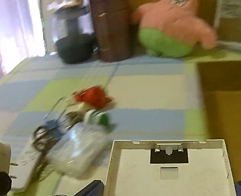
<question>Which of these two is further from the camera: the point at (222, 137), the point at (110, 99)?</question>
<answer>The point at (110, 99).</answer>
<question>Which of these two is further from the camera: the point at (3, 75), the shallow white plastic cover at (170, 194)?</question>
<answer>The point at (3, 75).</answer>
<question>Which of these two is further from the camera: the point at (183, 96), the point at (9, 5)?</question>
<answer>The point at (9, 5).</answer>
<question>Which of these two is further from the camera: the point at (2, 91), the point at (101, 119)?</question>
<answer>The point at (2, 91).</answer>
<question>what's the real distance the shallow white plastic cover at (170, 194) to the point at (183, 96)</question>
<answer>33.9 cm.</answer>
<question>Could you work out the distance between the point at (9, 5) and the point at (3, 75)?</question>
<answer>60.0 cm.</answer>
